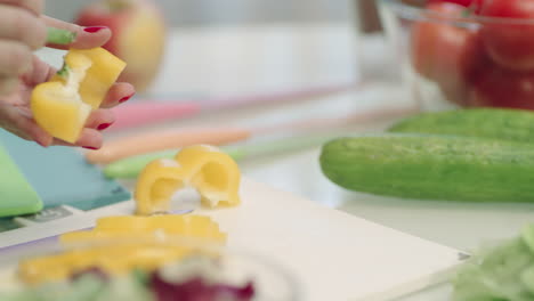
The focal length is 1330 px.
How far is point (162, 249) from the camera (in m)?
0.640
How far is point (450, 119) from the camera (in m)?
1.070
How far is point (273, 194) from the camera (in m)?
0.985
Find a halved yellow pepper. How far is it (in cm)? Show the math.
Position in the image: (188, 175)
Edges: (135, 190), (239, 170)
Apparent size = √((239 - 135)² + (190 - 170)²) = 106 px
Physical size ≈ 7.5 cm
Distance = focal length · physical size / apparent size = 1330 · 7.5 / 106 = 94.1 cm
